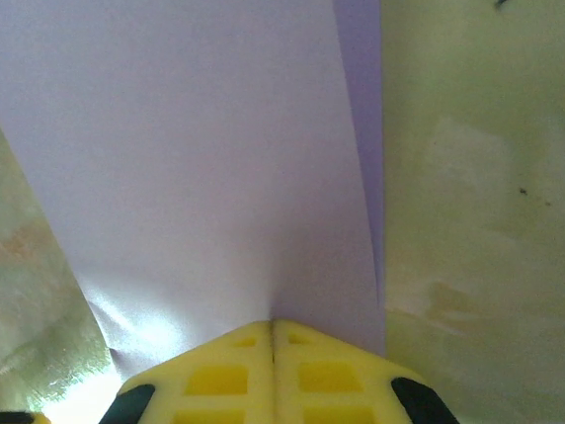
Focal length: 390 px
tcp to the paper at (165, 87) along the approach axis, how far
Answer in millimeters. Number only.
21
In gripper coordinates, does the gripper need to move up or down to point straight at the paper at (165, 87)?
up
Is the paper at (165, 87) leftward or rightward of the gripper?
left
